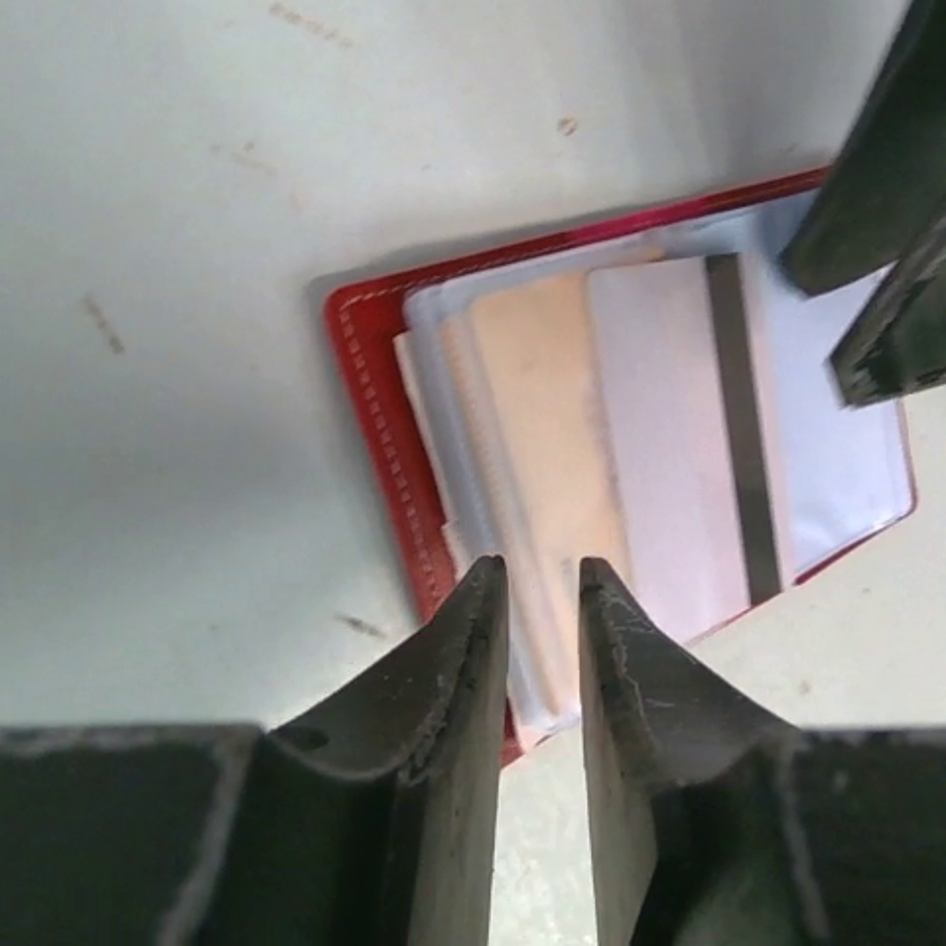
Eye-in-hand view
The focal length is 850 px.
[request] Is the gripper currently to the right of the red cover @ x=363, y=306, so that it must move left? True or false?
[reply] true
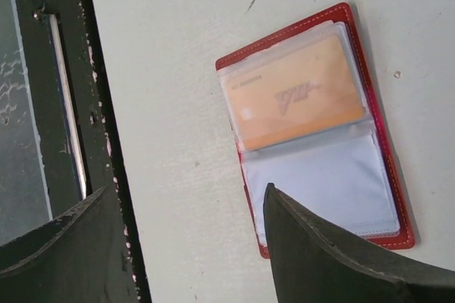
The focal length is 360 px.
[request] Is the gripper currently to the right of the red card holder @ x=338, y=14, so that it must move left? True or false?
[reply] false
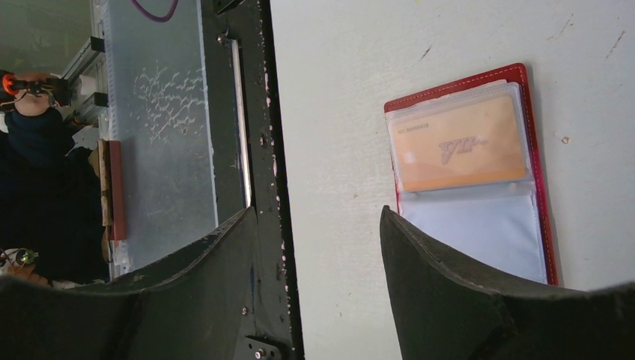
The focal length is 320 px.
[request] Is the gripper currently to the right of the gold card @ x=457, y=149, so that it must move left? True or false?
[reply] false
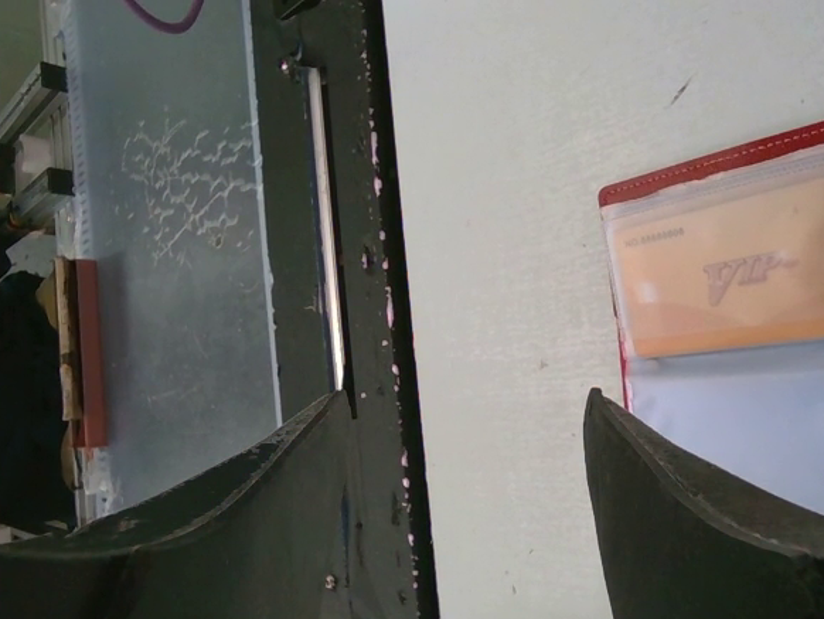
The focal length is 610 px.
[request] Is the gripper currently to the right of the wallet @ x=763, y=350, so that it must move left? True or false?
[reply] false
